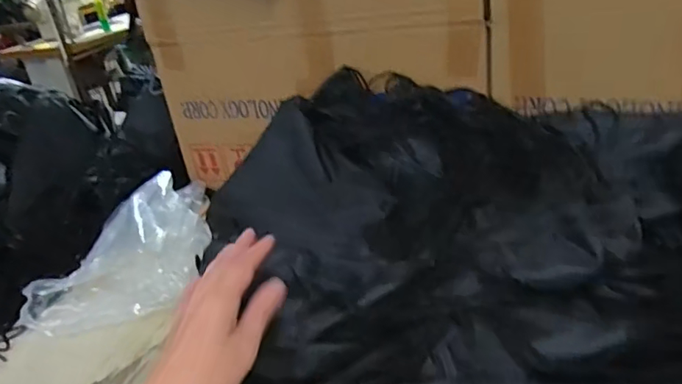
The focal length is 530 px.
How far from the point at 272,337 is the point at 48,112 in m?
0.907

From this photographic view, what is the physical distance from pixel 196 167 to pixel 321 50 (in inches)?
13.94

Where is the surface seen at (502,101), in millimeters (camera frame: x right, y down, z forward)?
(241, -134, 786)

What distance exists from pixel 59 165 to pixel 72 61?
1.769 meters

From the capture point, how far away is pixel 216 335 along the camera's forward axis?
0.357m

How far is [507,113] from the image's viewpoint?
2.504ft

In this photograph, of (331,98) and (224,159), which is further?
(224,159)

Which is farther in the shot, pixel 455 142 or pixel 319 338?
pixel 455 142

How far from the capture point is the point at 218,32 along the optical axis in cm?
86.7

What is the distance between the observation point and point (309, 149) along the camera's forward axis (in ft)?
2.757

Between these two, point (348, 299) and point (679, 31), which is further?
point (679, 31)

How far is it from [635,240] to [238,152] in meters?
0.688

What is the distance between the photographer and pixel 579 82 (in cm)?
72.6

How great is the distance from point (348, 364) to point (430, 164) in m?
0.377

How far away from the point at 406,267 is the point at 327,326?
0.094 meters

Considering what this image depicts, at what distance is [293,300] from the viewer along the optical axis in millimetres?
479

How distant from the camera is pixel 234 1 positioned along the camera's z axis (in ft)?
2.751

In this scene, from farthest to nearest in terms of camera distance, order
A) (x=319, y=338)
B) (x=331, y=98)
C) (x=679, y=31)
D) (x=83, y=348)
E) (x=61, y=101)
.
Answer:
1. (x=61, y=101)
2. (x=331, y=98)
3. (x=83, y=348)
4. (x=679, y=31)
5. (x=319, y=338)

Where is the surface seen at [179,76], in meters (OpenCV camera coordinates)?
(-0.282, -0.203, 0.920)

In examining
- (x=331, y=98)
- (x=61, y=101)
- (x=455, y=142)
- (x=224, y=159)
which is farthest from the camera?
(x=61, y=101)

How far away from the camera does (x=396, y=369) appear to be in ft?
1.638

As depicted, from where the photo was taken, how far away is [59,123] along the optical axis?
3.650ft

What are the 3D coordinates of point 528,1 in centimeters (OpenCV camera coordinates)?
(25.1, -25.6, 70.2)
